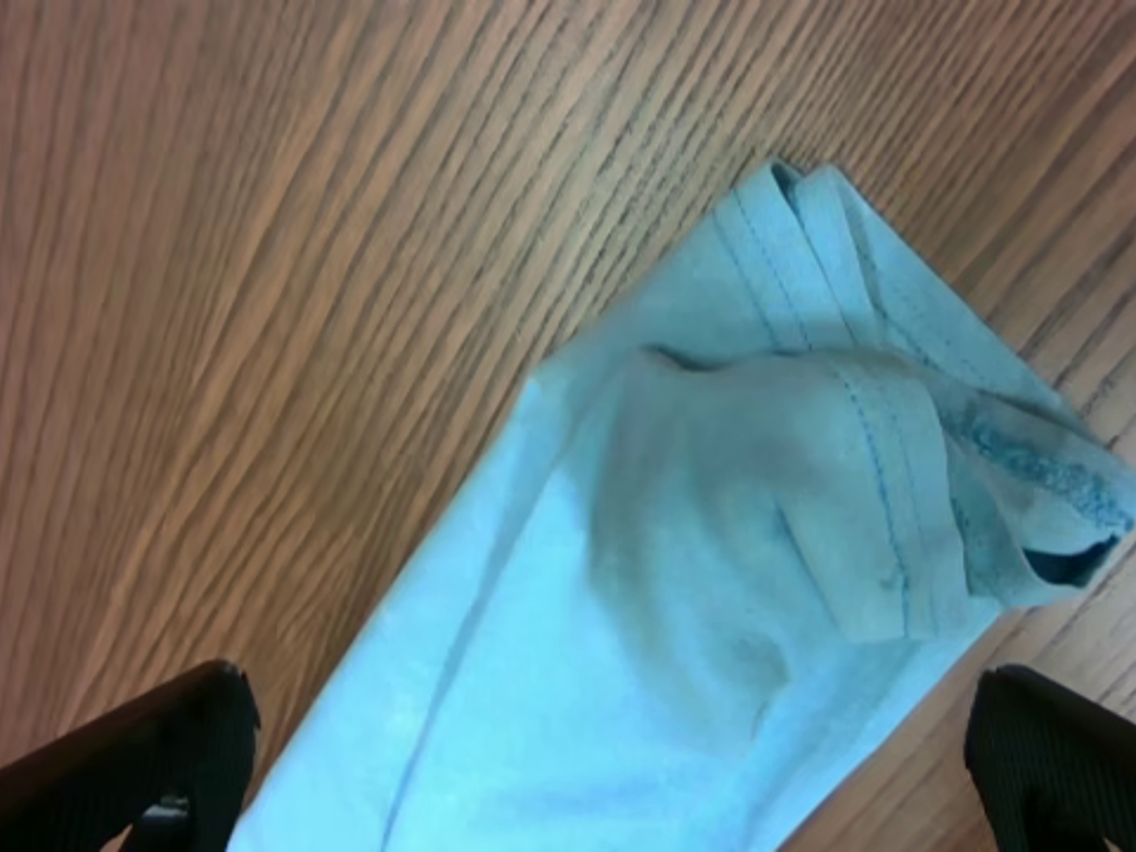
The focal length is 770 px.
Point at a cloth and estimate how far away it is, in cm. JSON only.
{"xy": [789, 476], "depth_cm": 15.8}
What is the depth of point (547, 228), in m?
0.202
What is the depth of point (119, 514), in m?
0.261
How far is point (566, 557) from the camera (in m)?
0.202
